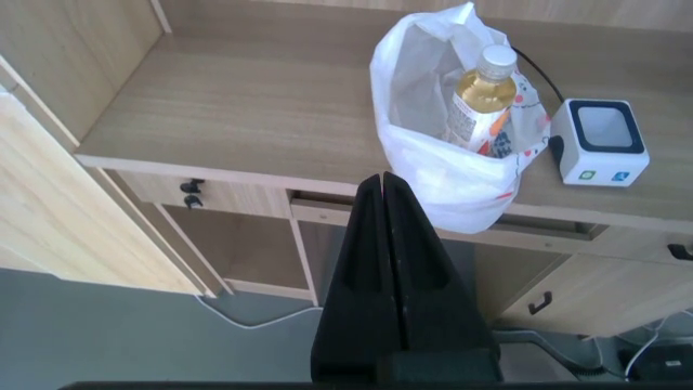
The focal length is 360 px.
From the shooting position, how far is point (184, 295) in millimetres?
1169

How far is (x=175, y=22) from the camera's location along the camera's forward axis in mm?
748

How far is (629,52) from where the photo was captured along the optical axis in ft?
2.307

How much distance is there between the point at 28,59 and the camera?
0.476m

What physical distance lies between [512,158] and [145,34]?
699 mm

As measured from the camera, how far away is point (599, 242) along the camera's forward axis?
57.8 centimetres

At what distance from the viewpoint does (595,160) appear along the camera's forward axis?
0.476 meters

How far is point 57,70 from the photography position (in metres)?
0.517

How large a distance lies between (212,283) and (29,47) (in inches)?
30.04

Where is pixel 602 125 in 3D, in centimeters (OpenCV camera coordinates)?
(36.4, -10.5, 49.8)

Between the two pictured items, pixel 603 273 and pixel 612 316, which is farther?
pixel 612 316

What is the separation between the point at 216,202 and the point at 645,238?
710mm

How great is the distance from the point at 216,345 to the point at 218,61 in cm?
81.9

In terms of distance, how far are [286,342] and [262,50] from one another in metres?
0.819

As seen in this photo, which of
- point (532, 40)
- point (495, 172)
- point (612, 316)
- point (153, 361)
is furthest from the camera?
point (153, 361)

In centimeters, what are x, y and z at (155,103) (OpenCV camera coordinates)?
(-32.5, -16.6, 61.4)

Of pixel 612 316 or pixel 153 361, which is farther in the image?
pixel 153 361

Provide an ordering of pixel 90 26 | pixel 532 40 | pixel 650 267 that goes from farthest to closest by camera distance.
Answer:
pixel 532 40
pixel 650 267
pixel 90 26

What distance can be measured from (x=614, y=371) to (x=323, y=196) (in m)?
1.059

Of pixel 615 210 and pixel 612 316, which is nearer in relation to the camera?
pixel 615 210

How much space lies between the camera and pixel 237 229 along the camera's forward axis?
1.124 metres

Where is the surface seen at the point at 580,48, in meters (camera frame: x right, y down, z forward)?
(0.476, -0.304, 0.710)

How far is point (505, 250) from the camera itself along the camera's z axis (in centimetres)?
95.0
